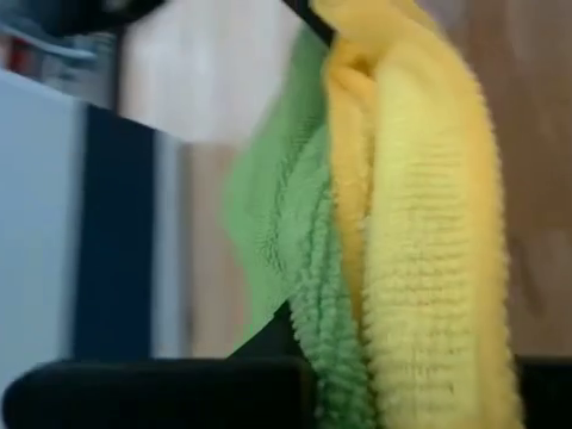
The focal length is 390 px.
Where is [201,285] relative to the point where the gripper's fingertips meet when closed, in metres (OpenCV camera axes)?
(-0.086, 0.038, 0.213)

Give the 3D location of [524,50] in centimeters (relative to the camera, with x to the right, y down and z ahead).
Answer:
(9.9, -6.8, 15.2)

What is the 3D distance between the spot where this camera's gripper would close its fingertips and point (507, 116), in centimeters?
10.7

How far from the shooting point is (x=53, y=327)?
25.0 cm

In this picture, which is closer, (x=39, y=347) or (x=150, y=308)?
(x=39, y=347)

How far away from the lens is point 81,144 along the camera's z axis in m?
0.296

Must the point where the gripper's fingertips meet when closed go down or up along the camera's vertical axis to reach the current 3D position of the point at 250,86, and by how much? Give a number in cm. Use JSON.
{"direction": "up", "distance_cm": 11.8}

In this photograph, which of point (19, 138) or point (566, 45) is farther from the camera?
point (19, 138)

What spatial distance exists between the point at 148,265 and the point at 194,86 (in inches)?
6.74

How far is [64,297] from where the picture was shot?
0.852 feet

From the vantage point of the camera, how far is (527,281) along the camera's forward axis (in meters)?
0.138

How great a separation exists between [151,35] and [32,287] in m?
0.350

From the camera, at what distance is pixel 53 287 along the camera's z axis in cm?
25.6

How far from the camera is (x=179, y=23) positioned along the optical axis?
42.0 centimetres

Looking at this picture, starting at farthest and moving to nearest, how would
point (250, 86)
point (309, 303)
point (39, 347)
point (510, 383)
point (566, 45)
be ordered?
point (250, 86) → point (39, 347) → point (566, 45) → point (309, 303) → point (510, 383)

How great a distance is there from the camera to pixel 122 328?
28.3cm

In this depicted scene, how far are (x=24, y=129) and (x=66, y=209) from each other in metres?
0.059

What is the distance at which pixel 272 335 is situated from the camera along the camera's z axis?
6.6cm

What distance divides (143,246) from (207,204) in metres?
0.060

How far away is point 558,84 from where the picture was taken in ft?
0.462

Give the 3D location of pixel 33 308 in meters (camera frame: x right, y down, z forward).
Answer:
(-0.154, 0.057, 0.245)

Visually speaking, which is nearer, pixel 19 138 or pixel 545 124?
pixel 545 124

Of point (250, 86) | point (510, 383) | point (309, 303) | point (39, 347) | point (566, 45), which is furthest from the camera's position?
point (250, 86)

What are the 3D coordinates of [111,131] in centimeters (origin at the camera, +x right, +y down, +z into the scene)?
(-13.9, -6.6, 31.9)

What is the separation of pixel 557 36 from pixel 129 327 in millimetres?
303

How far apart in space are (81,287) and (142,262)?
0.159 ft

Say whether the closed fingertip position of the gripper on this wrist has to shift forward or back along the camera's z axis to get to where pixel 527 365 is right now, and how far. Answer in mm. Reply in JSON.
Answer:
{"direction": "back", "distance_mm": 73}
